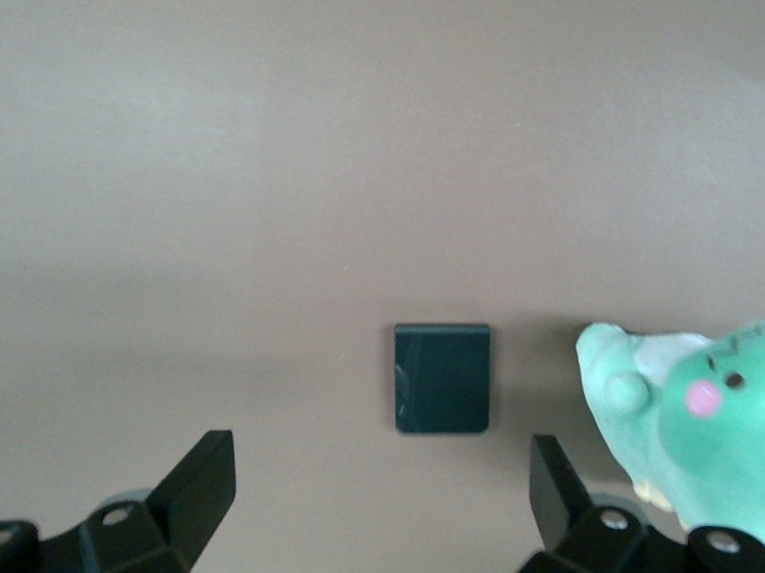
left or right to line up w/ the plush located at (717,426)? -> Looks like right.
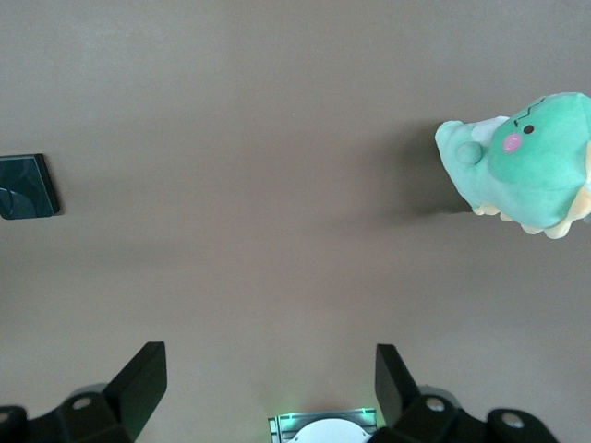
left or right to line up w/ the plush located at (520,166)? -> Looks like right.
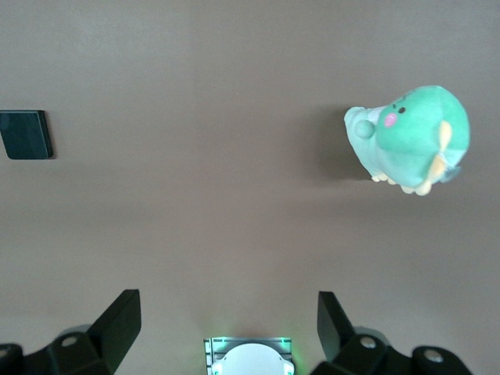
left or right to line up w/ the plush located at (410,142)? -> Looks like right.
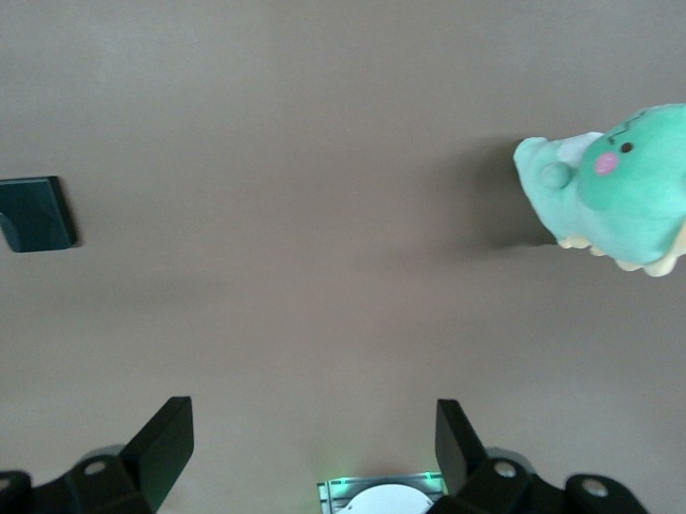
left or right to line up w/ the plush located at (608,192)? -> Looks like right.
